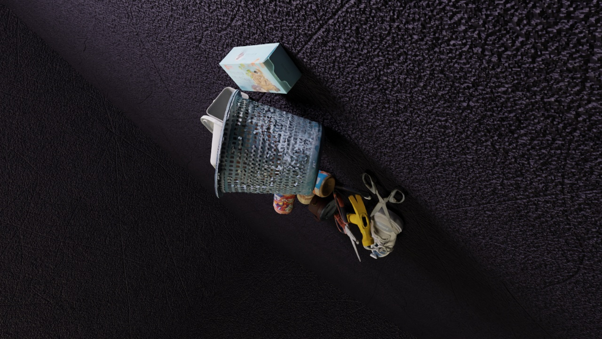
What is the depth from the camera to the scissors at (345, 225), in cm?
117.7
